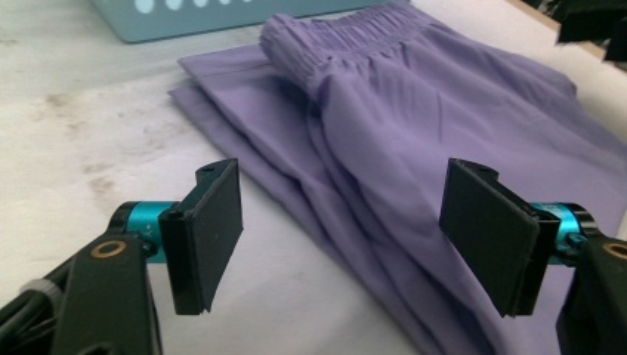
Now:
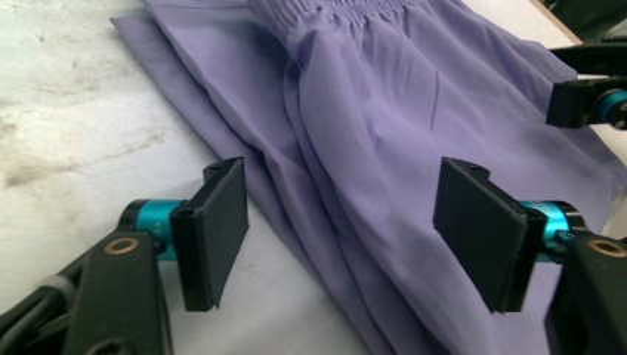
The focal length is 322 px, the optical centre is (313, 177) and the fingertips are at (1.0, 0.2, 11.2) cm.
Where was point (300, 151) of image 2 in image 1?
[330, 175]
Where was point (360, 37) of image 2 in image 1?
[366, 74]
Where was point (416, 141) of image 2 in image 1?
[428, 153]
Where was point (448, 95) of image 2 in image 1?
[452, 111]
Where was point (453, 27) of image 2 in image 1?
[448, 52]
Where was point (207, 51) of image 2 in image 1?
[244, 104]
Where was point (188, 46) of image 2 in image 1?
[229, 103]
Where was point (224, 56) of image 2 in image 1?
[257, 107]
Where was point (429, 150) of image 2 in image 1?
[440, 159]
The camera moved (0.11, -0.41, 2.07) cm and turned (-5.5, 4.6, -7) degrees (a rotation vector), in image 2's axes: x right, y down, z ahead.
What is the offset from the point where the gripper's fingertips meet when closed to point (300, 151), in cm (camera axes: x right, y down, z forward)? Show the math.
Same point in image 1: (330, 175)
Lens distortion: small
Corrected for the turn = (330, 175) rotated by (5.5, -4.6, 7) degrees = (306, 145)
Disparity in x = 306 - 300 = 6 px, too small to triangulate
Depth ~ 10.5 cm
Right of the camera = (x - centre x) * depth / focal length = (300 - 313) * 10.5 / 322 = -0.4 cm
Down from the camera = (y - centre y) * depth / focal length = (151 - 177) * 10.5 / 322 = -0.8 cm
Offset = (right, down, depth) - fingertips = (-0.4, -0.8, 10.5) - (1.0, 0.2, 11.2) = (-1.4, -1.0, -0.7) cm
Between the fingers? maybe
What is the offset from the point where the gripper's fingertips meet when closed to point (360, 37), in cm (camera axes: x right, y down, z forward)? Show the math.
Same point in image 1: (366, 74)
Lens distortion: small
Corrected for the turn = (366, 74) rotated by (5.5, -4.6, 7) degrees = (355, 46)
Disparity in y = 46 - 37 = 9 px, too small to triangulate
Depth ~ 13.6 cm
Right of the camera = (x - centre x) * depth / focal length = (360 - 313) * 13.6 / 322 = 2.0 cm
Down from the camera = (y - centre y) * depth / focal length = (37 - 177) * 13.6 / 322 = -5.9 cm
Offset = (right, down, depth) - fingertips = (2.0, -5.9, 13.6) - (1.0, 0.2, 11.2) = (1.0, -6.1, 2.4) cm
Between the fingers? no
